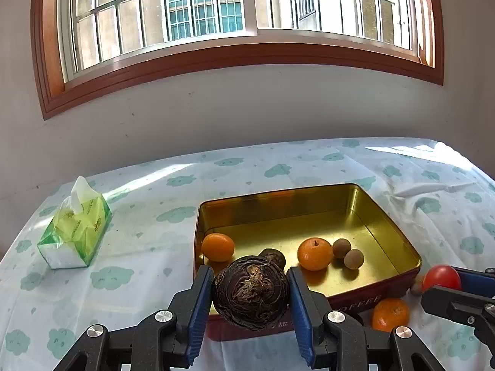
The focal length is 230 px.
To bring the green tissue pack toward the dark wrinkled fruit near column 250, row 292, should the gripper drag it leftward in the image?
no

After spinning the image a full circle, would the green tissue pack lie right or left of centre?
left

If only a small patch of counter is free, is the green tissue pack the better one to put there rather than the dark wrinkled fruit near column 250, row 292?
no

If your backpack had only a little room left, which would be harder to squeeze in: the dark wrinkled fruit near column 250, row 292 or the green tissue pack?
the green tissue pack

